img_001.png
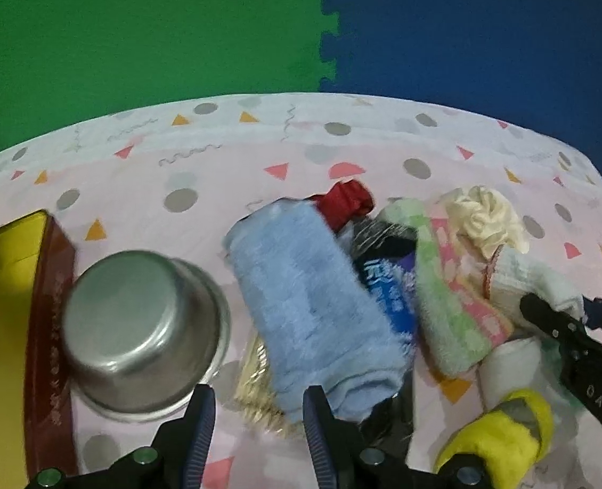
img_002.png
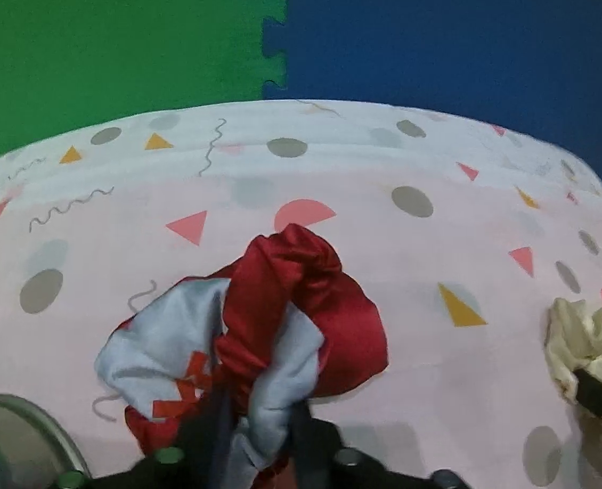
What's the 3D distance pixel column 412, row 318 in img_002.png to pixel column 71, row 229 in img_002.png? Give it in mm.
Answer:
213mm.
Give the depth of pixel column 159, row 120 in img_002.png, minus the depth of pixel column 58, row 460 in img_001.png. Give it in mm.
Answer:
157mm.
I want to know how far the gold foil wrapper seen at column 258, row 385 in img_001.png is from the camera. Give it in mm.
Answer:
177mm.
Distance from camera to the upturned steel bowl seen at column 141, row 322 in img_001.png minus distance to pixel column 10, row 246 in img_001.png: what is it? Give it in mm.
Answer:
-51mm.
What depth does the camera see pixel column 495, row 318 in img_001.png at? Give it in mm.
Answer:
195mm.
